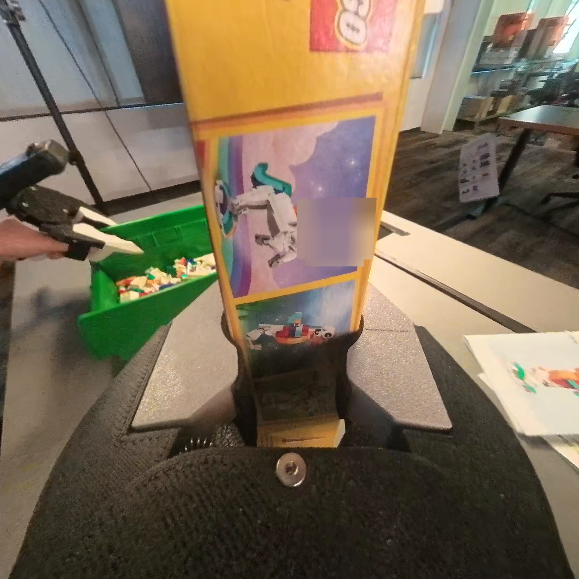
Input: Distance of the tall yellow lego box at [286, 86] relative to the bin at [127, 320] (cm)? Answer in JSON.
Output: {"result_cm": 33}
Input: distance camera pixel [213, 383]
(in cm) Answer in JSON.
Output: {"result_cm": 7}
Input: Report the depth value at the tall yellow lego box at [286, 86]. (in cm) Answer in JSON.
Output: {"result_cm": 5}
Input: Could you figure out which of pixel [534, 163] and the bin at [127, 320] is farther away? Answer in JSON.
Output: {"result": "pixel [534, 163]"}
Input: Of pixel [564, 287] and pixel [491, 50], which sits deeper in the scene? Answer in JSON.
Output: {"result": "pixel [491, 50]"}
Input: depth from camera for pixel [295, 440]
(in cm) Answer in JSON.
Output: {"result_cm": 12}
